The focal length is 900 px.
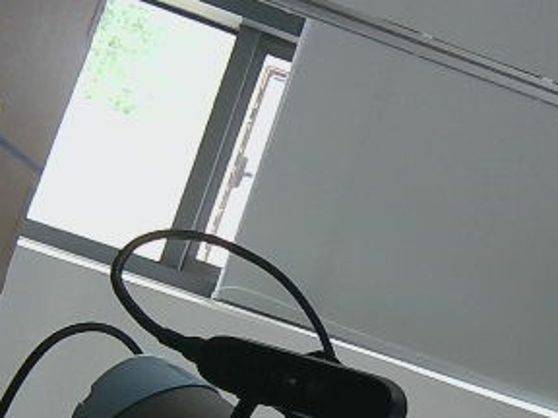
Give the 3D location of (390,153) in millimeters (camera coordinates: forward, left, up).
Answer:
(2612, -322, 160)

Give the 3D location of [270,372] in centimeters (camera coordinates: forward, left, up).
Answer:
(36.2, 0.4, -6.6)

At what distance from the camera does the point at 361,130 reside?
103.35 inches

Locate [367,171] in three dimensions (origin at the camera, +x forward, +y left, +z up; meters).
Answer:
(2.610, -0.254, 0.109)

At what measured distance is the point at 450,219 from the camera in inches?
101.50

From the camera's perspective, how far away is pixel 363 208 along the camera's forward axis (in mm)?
2599

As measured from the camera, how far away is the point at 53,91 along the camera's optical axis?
1.366 m

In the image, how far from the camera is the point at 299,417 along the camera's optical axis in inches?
14.31

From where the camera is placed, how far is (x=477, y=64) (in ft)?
4.767

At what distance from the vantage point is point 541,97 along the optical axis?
145.2 cm

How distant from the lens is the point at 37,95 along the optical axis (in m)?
1.306

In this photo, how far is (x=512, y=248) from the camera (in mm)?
2557
